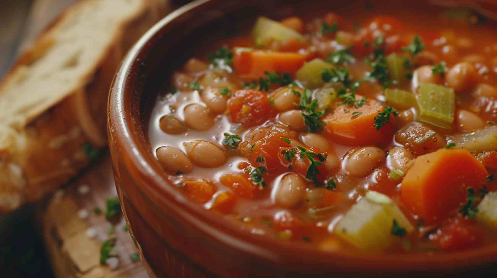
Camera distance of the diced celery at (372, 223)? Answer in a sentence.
That's 19.1 centimetres.
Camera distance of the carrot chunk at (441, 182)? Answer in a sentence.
That's 20.3 centimetres.
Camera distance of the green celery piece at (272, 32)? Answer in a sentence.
That's 27.9 centimetres.
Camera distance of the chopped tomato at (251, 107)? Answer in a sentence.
That's 23.8 centimetres.
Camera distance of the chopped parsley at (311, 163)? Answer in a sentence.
That's 21.5 centimetres.
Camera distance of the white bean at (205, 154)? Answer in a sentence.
That's 22.0 centimetres.
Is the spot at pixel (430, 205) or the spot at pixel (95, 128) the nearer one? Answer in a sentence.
I'd say the spot at pixel (430, 205).
